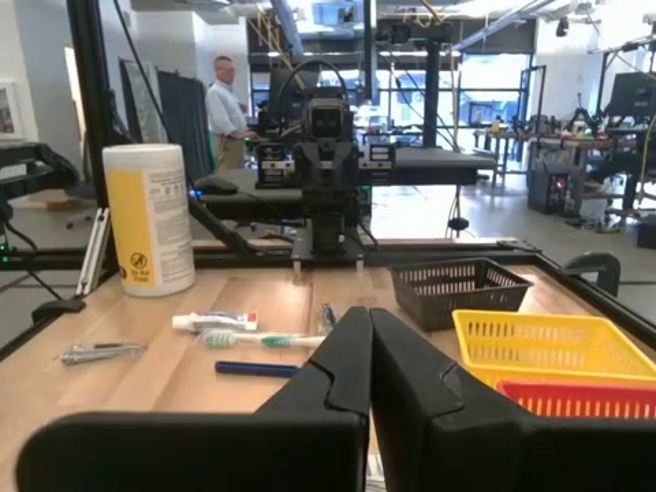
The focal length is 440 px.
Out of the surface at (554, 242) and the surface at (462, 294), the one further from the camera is the surface at (554, 242).
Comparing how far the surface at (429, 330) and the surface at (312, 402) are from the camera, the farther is the surface at (429, 330).
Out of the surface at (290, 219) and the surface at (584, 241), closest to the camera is the surface at (290, 219).
